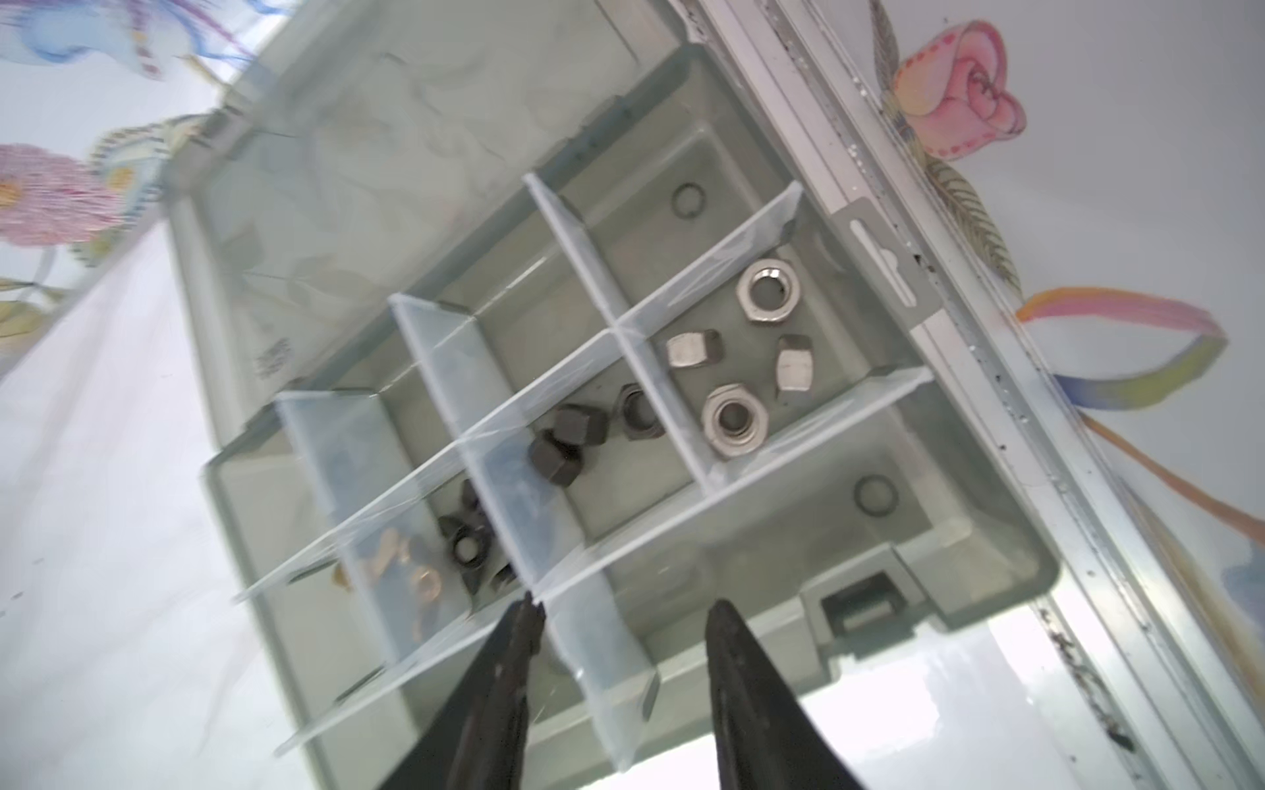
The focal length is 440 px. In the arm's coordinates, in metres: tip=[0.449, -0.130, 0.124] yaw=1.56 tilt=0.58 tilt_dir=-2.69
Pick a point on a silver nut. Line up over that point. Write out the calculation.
Silver nut: pixel (771, 281)
Where the gripper would land: (659, 543)
Error right in the image ≈ 0.040 m
Error up in the image ≈ 0.091 m
Image right, in the arm's axes = (cos(yaw), sin(yaw)) = (cos(1.56), sin(1.56)) = (0.011, 1.000)
Image up, in the arm's axes = (-sin(yaw), cos(yaw)) = (-1.000, 0.011)
Move = error right · image right + error up · image up = 0.040 · (0.011, 1.000) + 0.091 · (-1.000, 0.011) = (-0.091, 0.041) m
Goal = tip + move = (0.449, -0.130) + (-0.091, 0.041) = (0.358, -0.089) m
Length of the move = √((-0.091)² + 0.041²) = 0.100 m
Lined up before the move (within 0.02 m)? 0.100 ≥ 0.02, so no
